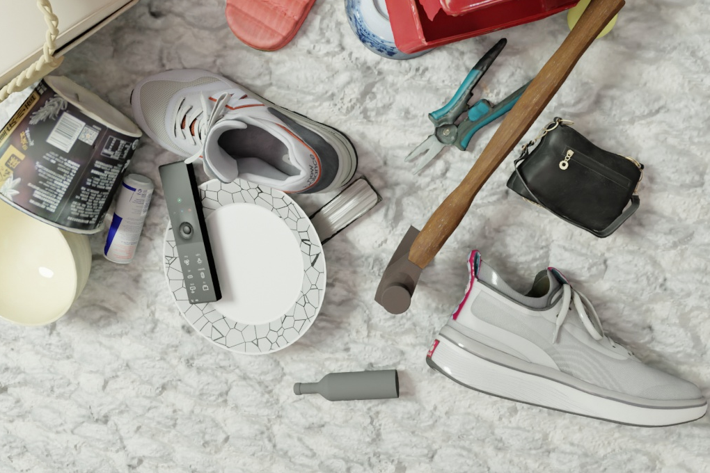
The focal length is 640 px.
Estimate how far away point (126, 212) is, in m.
0.668
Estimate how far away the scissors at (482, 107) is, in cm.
59.8
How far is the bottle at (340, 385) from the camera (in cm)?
68.5
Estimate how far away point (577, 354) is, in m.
0.555
